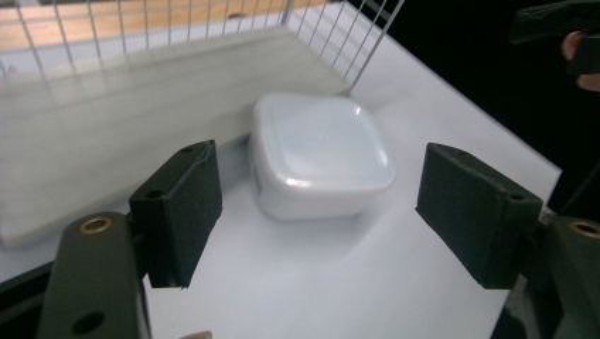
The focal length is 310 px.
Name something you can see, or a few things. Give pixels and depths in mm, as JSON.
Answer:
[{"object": "white slab", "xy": [106, 106], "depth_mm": 277}, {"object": "white box", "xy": [319, 151], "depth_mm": 262}]

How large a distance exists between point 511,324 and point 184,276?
347 mm

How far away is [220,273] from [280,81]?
0.791 feet

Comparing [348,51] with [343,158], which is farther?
[348,51]

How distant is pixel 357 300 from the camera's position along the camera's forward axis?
26.4 centimetres

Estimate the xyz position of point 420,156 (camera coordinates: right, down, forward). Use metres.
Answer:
(0.163, -0.019, 0.413)

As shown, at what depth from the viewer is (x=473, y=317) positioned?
0.961ft

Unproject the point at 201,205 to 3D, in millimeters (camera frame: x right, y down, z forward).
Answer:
(-30, 11, 93)

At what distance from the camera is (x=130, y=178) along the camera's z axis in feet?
0.803

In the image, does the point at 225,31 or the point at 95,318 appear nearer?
the point at 95,318

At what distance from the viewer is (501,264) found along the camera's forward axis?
7.3 cm

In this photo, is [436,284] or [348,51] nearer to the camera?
[436,284]

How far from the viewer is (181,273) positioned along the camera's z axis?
0.079 meters

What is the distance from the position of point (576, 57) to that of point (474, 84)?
528 mm

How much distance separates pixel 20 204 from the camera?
0.687 ft

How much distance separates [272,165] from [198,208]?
147mm

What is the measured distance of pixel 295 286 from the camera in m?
0.254

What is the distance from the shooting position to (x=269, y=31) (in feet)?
1.448
